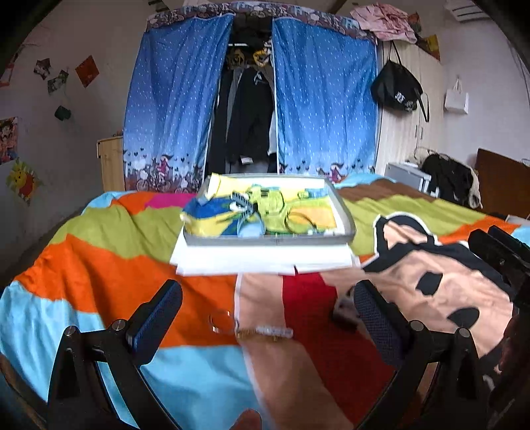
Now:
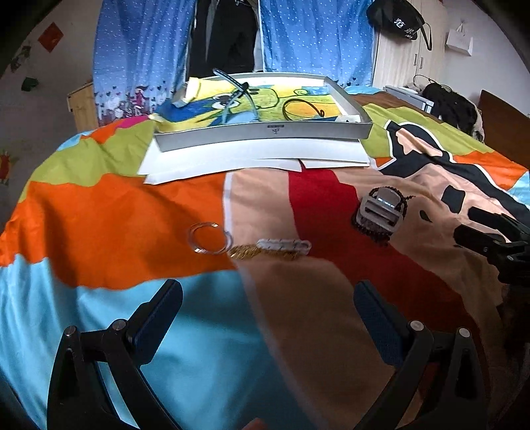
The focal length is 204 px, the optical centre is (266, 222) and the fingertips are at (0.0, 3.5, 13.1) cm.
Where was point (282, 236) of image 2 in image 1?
[273, 324]
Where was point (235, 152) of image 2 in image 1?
[245, 258]
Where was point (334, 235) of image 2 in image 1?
[312, 325]
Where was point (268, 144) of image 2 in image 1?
[271, 251]
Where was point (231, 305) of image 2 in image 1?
[234, 370]
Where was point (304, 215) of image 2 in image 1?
[292, 310]
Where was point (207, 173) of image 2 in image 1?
[224, 274]
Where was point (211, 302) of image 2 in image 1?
[220, 367]
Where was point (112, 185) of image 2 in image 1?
[148, 266]
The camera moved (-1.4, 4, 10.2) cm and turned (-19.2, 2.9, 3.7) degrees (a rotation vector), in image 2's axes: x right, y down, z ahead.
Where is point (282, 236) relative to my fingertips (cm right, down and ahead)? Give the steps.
Same point in image 1: (273, 324)
Lens distortion: too large to triangulate
Estimated depth ≈ 22.7 cm
Right of the camera = (x − centre x) × depth / focal length = (282 − 266) × 22.7 / 204 = 1.8 cm
Down from the camera = (y − centre y) × depth / focal length = (236 − 222) × 22.7 / 204 = 1.6 cm
Offset = (right, down, depth) − fingertips = (1.8, 1.6, 22.7) − (0.0, 3.5, 13.1) = (1.8, -1.9, 9.6) cm
If I closed now, would that point be between the fingertips? no
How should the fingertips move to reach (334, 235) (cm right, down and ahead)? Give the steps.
Same point in image 1: (312, 325)
Lens distortion: too large to triangulate
Estimated depth ≈ 23.3 cm
Right of the camera ≈ 8.1 cm
Down from the camera ≈ 1.4 cm
Offset = (right, down, depth) − fingertips = (8.1, 1.4, 23.3) − (0.0, 3.5, 13.1) = (8.1, -2.1, 10.2) cm
If I closed now, would that point be between the fingertips? no
